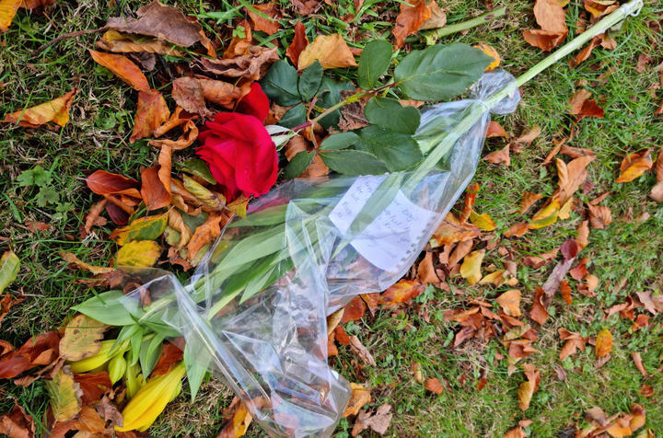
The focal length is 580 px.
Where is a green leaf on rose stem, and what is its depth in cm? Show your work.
Position in the image: (440, 71)
Opposite edges: (396, 81), (493, 59)
Span in the image = sqrt((493 - 396)**2 + (81 - 59)**2) = 99 px
Actual span ~ 7.4 cm
Depth = focal length * actual span / span in the image = 580 * 7.4 / 99 = 43.4 cm
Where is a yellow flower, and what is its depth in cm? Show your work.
Position in the image: (151, 400)
Opposite edges: (122, 431), (183, 363)
Span in the image = sqrt((183 - 122)**2 + (431 - 363)**2) = 91 px
Actual span ~ 7.2 cm
Depth = focal length * actual span / span in the image = 580 * 7.2 / 91 = 45.9 cm
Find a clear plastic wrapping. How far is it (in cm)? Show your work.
Position in the image: (311, 273)
Opposite edges: (195, 378), (513, 80)
Span in the image = sqrt((513 - 195)**2 + (378 - 80)**2) = 436 px
Actual span ~ 35.0 cm
Depth = focal length * actual span / span in the image = 580 * 35.0 / 436 = 46.6 cm
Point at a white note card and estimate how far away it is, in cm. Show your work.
Position in the image: (385, 226)
Opposite edges: (341, 198), (418, 248)
Span in the image = sqrt((418 - 341)**2 + (248 - 198)**2) = 92 px
Actual span ~ 7.7 cm
Depth = focal length * actual span / span in the image = 580 * 7.7 / 92 = 48.5 cm
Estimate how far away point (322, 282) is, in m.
0.476
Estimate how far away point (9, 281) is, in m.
0.449
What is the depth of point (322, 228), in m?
0.477
